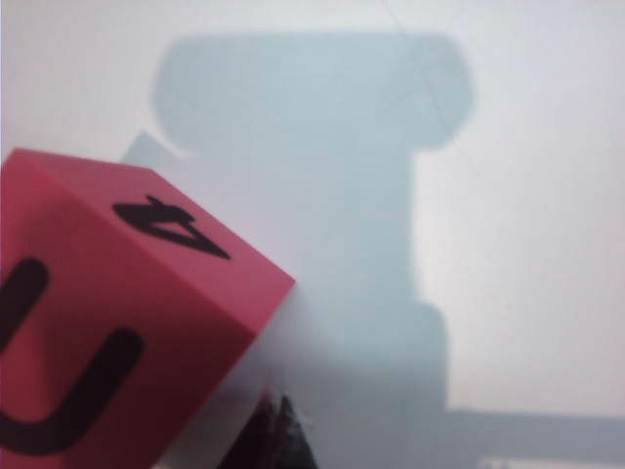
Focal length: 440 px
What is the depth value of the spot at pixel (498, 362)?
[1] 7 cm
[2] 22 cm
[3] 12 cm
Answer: 3
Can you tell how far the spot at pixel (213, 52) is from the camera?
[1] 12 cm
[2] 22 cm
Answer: 1
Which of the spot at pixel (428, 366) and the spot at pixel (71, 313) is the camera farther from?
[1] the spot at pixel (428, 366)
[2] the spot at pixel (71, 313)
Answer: 1
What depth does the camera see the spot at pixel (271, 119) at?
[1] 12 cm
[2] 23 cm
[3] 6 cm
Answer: 1
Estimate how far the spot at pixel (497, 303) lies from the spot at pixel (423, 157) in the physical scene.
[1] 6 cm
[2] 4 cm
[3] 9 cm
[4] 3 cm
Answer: 2
